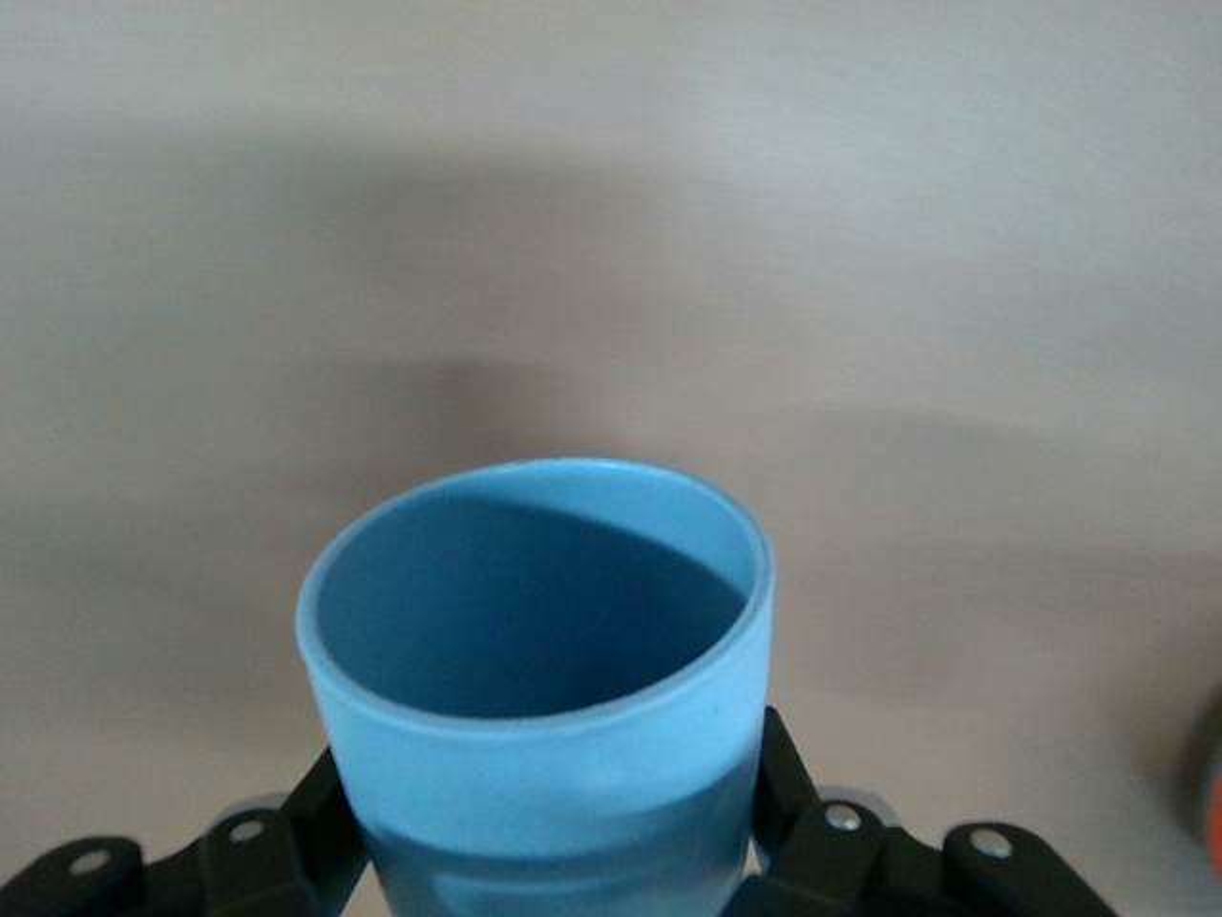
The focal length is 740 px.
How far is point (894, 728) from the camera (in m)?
0.301
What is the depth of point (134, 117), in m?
0.228
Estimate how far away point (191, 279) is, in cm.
24.6
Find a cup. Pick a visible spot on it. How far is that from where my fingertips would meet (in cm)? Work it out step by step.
Where the fingertips would meet: at (567, 730), depth ≈ 16.4 cm
Cup: at (531, 639), depth ≈ 16.7 cm
Forward = object depth - fingertip depth = 16.7 - 16.4 = 0.3 cm
Right of the fingertips ≈ -0.8 cm
Down from the fingertips ≈ -2.0 cm
Total distance = √(forward² + right² + down²) = √(0.3² + (-0.8)² + (-2.0)²) = 2.2 cm
